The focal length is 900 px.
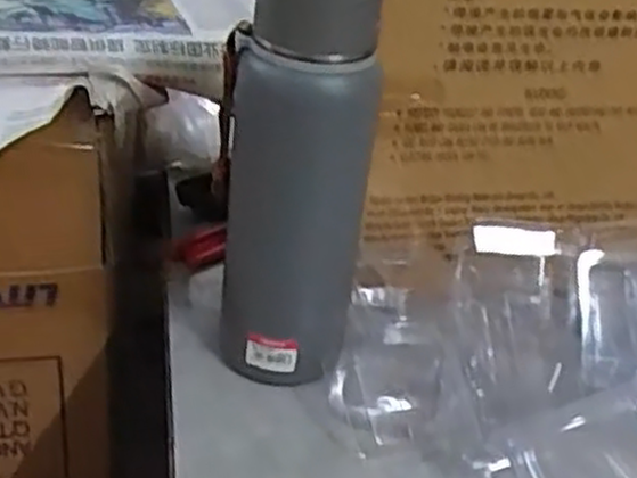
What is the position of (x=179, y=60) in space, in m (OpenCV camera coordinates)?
(-0.097, -0.124, 0.624)

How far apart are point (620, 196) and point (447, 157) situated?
0.473ft

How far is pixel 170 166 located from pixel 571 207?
0.346 metres

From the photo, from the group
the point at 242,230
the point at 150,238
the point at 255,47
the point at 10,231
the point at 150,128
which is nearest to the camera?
the point at 255,47

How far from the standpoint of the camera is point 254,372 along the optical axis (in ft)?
1.935

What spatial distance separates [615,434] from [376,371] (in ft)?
0.592

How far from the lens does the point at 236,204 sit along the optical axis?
0.576 m

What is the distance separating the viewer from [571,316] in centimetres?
63.2

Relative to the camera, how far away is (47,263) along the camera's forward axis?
2.249 ft

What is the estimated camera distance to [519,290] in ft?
2.076

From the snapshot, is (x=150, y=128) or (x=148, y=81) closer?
(x=148, y=81)

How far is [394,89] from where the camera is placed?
22.96 inches

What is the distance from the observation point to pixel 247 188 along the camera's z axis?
563 millimetres

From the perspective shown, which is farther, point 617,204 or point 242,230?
point 617,204

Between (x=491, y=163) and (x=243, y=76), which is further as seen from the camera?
(x=491, y=163)

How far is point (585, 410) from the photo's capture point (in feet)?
1.642

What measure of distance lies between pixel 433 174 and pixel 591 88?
0.403 feet

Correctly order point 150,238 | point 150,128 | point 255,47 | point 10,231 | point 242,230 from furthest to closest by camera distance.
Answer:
1. point 150,238
2. point 150,128
3. point 10,231
4. point 242,230
5. point 255,47

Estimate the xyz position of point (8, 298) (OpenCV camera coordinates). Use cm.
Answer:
(-24.1, 4.7, 69.7)

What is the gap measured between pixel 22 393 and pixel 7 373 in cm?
2.3

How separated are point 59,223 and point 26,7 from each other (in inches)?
6.23

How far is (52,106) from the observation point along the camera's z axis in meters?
0.567

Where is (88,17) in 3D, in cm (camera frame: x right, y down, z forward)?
(-16.5, -15.9, 64.1)
